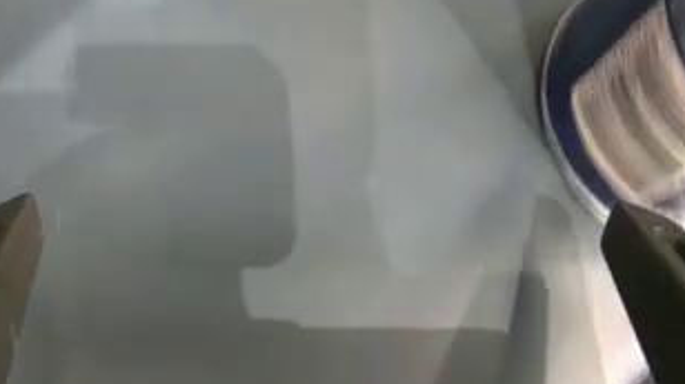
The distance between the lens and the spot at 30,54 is 16.1 cm.
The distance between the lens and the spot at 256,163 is 15.7 cm.
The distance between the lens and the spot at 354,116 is 16.1 cm.
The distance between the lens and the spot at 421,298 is 14.9 cm.
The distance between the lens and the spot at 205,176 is 15.5 cm.
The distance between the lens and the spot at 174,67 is 16.2 cm.
